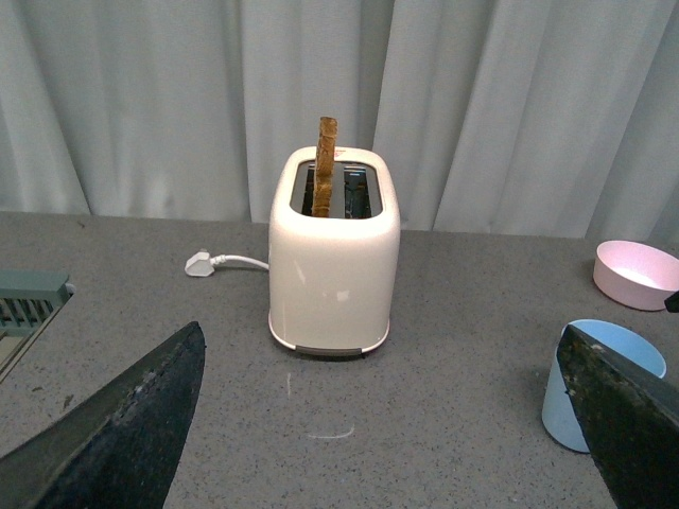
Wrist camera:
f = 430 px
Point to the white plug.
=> (203, 262)
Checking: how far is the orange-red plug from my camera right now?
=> No orange-red plug visible
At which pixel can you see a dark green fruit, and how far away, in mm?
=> Not in frame
